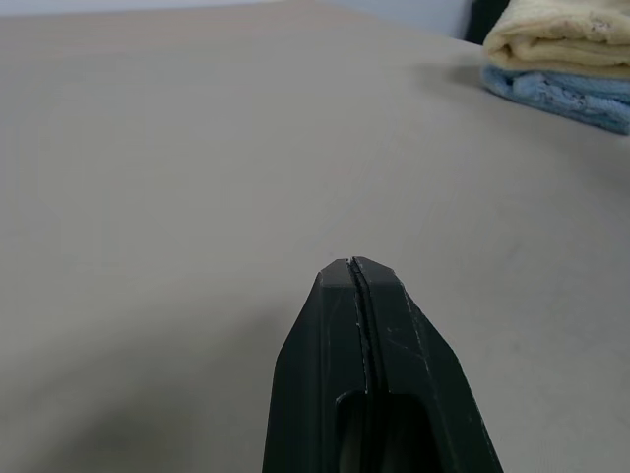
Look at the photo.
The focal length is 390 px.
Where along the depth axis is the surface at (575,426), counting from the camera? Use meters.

About 0.130 m from the camera.

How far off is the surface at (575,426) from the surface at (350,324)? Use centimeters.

roughly 11.4 cm

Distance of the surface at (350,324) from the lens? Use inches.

2.7 in or so.

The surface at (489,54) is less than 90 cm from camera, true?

Yes.

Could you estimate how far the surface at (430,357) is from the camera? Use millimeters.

I'd say 64 mm.

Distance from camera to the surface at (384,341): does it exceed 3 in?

No.

